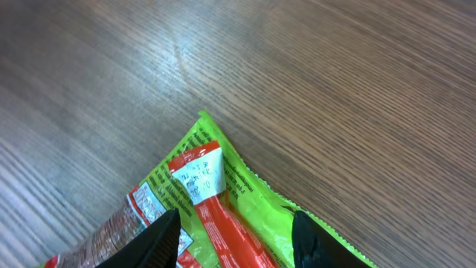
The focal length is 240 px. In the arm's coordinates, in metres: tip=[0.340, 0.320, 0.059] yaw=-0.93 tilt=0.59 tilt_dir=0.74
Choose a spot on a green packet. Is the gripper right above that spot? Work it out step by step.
Green packet: pixel (159, 194)
Going straight down, the gripper lands at: (241, 203)
Offset right in the picture ≈ -0.049 m
Offset up in the picture ≈ 0.006 m
Picture right, in the arm's axes = (cos(yaw), sin(yaw)) = (cos(-0.93), sin(-0.93)) = (0.598, -0.802)
Picture up, in the arm's axes = (-sin(yaw), cos(yaw)) = (0.802, 0.598)
Move = offset right · picture right + offset up · picture up = -0.049 · (0.598, -0.802) + 0.006 · (0.802, 0.598) = (-0.024, 0.043) m
New position = tip + move = (0.340, 0.320) + (-0.024, 0.043) = (0.316, 0.363) m
Length of the move = √((-0.024)² + 0.043²) = 0.049 m
Lined up (within 0.02 m)? 0.049 ≥ 0.02, so no
